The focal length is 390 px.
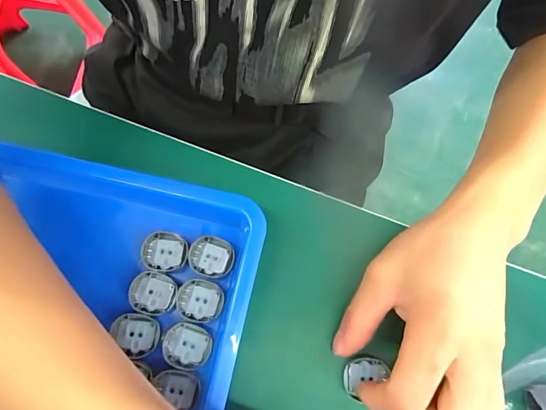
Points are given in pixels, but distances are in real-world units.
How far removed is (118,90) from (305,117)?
0.637 ft

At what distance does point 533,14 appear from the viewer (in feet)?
0.834

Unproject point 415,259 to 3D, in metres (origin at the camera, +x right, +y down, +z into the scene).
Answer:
(0.079, 0.030, 0.213)

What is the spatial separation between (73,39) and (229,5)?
119.5 centimetres

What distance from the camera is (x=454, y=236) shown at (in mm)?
210

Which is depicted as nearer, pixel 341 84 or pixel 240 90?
pixel 341 84

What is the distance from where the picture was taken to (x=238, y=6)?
0.231 meters

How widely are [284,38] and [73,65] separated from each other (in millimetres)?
1169

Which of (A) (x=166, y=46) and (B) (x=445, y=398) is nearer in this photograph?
(B) (x=445, y=398)

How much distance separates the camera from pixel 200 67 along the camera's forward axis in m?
0.278

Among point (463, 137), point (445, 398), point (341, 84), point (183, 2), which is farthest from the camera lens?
point (463, 137)

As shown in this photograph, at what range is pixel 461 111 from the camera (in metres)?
1.090

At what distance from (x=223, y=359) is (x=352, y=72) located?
0.197 m

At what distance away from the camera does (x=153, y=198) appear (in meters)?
0.262

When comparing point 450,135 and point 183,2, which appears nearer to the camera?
point 183,2

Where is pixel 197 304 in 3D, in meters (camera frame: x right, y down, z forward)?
(-0.047, 0.062, 0.247)

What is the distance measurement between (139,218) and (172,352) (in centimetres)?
8.6

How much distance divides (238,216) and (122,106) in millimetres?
215

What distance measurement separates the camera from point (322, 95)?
0.923 ft

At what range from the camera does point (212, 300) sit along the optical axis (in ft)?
0.810

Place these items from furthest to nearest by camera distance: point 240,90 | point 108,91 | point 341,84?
1. point 108,91
2. point 240,90
3. point 341,84

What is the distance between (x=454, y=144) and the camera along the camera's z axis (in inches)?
42.27

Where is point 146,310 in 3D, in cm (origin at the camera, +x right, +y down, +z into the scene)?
(-7.8, 6.5, 24.6)
